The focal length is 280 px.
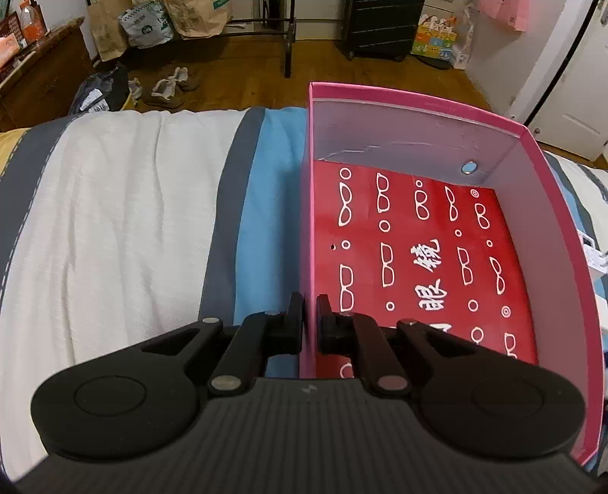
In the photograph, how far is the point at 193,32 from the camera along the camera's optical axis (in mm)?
887

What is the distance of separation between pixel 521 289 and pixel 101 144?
503 millimetres

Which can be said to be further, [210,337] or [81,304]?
[81,304]

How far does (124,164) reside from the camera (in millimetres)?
276

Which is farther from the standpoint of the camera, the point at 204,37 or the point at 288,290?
the point at 204,37

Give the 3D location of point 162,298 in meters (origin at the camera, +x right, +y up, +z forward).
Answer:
(-0.119, -0.051, 0.209)

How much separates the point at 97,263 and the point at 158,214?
0.080m

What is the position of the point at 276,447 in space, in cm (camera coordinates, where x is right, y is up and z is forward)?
(-0.5, -3.7, 4.0)

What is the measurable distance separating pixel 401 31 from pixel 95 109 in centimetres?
130.5

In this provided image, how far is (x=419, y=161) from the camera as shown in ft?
0.766

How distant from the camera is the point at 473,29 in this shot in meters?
1.059

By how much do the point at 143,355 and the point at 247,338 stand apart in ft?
0.109

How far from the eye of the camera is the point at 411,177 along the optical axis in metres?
0.237

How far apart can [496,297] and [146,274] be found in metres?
0.300

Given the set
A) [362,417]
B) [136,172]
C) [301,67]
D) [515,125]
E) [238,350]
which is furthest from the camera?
[301,67]

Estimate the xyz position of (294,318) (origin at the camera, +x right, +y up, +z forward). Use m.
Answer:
(-0.005, -0.032, 0.108)

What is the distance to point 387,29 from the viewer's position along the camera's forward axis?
1037mm

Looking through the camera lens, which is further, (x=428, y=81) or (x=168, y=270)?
(x=428, y=81)

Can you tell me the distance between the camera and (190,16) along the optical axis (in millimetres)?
816

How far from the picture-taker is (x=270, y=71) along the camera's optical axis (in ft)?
3.538

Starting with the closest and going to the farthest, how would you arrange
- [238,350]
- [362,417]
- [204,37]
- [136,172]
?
1. [362,417]
2. [238,350]
3. [136,172]
4. [204,37]

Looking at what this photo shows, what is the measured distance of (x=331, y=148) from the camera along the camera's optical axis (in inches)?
8.86

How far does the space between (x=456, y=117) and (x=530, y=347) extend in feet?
0.678
